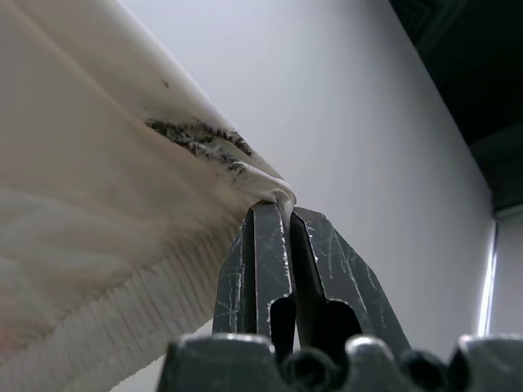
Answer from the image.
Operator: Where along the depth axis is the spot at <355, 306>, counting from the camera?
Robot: 61 mm.
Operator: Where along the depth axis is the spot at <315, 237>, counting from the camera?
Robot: 74 mm.
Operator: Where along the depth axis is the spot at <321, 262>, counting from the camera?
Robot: 68 mm.
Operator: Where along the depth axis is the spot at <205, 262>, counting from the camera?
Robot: 104 mm.
